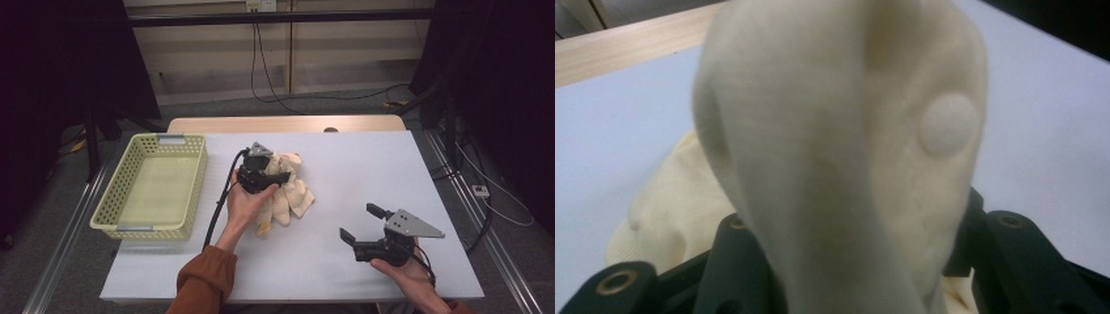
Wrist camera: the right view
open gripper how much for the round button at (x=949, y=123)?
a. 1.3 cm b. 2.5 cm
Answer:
a
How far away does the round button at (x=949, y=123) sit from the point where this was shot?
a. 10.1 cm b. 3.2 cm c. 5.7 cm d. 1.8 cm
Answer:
c
